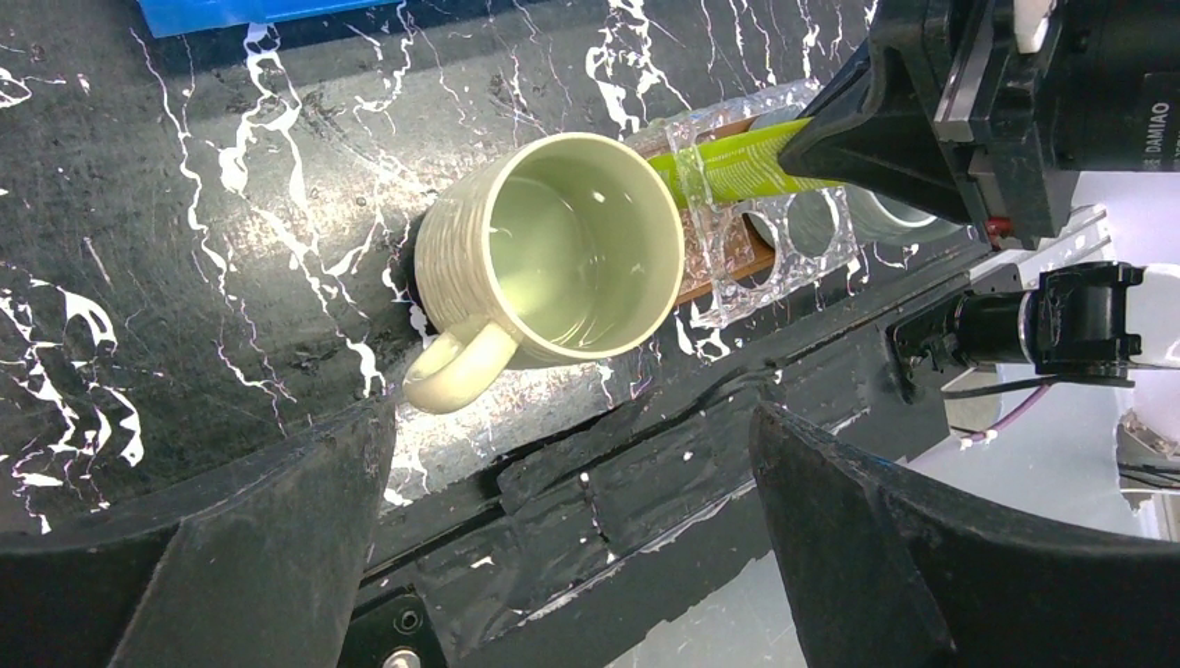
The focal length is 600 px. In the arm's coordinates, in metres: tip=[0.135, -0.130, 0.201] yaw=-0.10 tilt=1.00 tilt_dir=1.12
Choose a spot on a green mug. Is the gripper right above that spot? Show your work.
Green mug: pixel (551, 237)
Where the gripper would land: (463, 393)
Offset right in the image ≈ 0.065 m
Offset up in the image ≈ 0.076 m
Image right, in the arm's axes = (cos(yaw), sin(yaw)) = (cos(-0.10), sin(-0.10)) = (0.995, -0.100)
Image up, in the arm's axes = (-sin(yaw), cos(yaw)) = (0.100, 0.995)
Move = offset right × image right + offset up × image up = 0.065 × (0.995, -0.100) + 0.076 × (0.100, 0.995) = (0.072, 0.069) m
New position = tip + move = (0.135, -0.130) + (0.072, 0.069) = (0.207, -0.061) m
Distance to move = √(0.072² + 0.069²) = 0.100 m
Lined up (within 0.02 m)? 0.100 ≥ 0.02, so no
